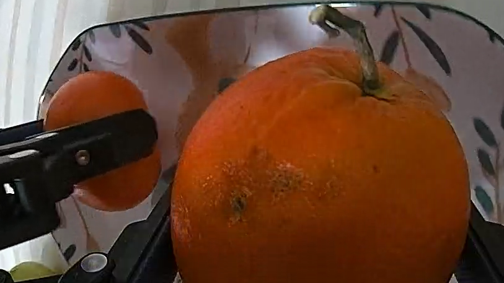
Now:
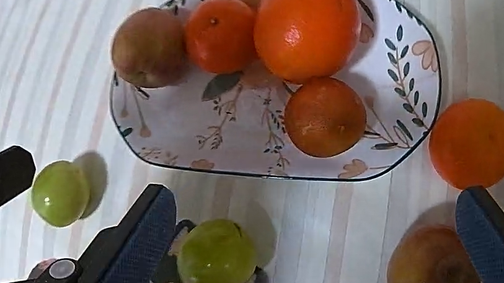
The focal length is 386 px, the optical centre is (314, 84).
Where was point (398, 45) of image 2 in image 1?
[501, 138]
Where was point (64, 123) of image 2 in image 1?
hidden
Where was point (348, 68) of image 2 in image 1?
hidden
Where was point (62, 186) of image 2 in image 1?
out of view
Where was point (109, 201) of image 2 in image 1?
out of view
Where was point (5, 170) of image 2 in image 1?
on the gripper
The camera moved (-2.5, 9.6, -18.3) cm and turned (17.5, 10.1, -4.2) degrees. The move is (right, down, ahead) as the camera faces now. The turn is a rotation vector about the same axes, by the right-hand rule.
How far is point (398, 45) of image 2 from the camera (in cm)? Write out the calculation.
Match in image 1: (501, 138)
Lens distortion: too large to triangulate
Depth ≈ 31.1 cm
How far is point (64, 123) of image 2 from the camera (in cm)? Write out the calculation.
Match in image 1: hidden, so can't triangulate
Depth ≈ 34.5 cm
